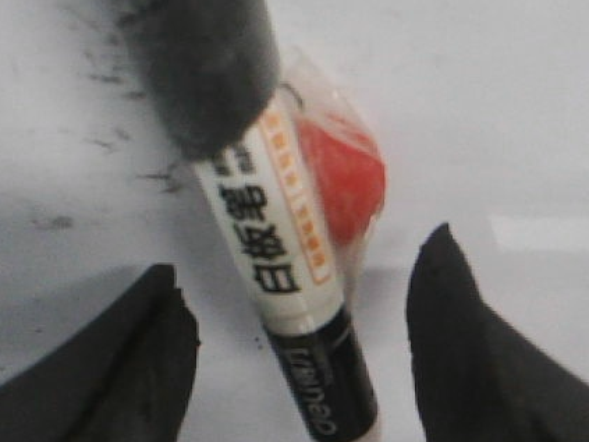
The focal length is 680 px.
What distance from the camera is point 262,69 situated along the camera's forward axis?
9.1 cm

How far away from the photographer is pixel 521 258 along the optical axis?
0.454 feet

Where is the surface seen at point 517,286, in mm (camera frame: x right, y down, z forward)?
(46, 13, 142)

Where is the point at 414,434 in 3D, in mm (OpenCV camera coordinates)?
(28, 50, 168)

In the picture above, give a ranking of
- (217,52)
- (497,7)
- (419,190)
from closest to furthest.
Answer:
(217,52) < (497,7) < (419,190)

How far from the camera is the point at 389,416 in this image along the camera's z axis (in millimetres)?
164

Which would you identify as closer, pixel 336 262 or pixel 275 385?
pixel 336 262

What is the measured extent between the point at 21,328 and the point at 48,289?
1.3cm

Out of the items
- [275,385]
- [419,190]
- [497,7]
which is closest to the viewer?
[497,7]

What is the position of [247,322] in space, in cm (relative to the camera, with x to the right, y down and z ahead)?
(-1.0, 2.1, 14.8)

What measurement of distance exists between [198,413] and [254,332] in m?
0.03

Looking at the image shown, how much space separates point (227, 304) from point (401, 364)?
0.04 m

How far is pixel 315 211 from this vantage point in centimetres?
10.8

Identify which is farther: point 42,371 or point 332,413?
point 332,413

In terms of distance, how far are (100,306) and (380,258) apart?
0.06 m

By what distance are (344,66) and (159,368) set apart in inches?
2.25

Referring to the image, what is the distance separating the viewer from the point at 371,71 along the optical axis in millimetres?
115

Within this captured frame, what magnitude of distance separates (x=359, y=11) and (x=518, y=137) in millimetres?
38

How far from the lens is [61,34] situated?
11.0cm

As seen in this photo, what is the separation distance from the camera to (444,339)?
0.351 feet

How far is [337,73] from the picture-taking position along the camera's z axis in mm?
116

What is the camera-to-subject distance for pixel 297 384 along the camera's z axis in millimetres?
123

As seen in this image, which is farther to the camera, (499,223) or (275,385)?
(275,385)
